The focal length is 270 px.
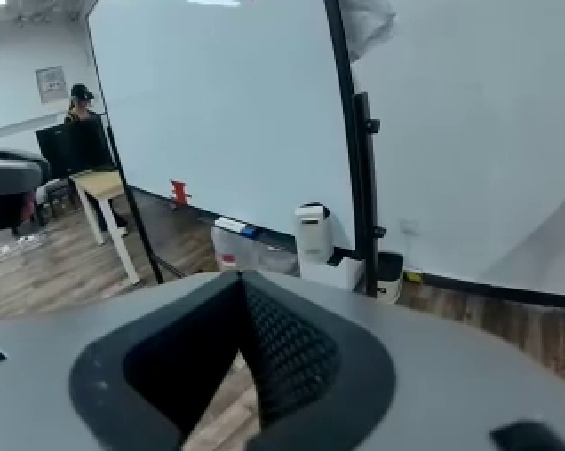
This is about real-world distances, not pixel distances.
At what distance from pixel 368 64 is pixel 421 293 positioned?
121.6 centimetres

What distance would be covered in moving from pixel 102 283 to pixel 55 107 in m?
3.630

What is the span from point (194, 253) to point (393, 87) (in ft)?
5.903

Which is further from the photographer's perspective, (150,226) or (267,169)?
(150,226)

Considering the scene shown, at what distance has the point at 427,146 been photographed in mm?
1156

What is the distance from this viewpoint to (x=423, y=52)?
37.20 inches

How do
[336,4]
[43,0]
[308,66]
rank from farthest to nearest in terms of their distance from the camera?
[43,0]
[308,66]
[336,4]

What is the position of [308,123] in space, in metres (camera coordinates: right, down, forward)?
(0.053, -0.190, 0.485)

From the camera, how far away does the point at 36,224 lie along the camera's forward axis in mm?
2847

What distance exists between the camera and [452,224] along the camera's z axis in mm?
1270

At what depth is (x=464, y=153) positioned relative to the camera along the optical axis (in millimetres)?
1082

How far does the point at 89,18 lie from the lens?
805 millimetres

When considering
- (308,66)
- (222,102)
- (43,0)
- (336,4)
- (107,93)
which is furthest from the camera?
(43,0)

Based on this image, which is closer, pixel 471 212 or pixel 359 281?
pixel 471 212

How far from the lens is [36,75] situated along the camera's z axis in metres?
2.778

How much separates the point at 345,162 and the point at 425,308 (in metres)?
1.226

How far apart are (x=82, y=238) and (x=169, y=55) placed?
270.8 cm

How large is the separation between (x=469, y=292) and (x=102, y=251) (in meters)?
2.813

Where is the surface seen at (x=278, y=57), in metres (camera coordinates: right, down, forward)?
(0.000, -0.315, 0.442)

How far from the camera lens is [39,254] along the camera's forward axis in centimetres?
224.7

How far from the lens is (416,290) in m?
1.483

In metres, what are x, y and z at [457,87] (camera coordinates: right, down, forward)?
(0.766, -0.525, 0.955)

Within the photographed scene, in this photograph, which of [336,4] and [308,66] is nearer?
[336,4]
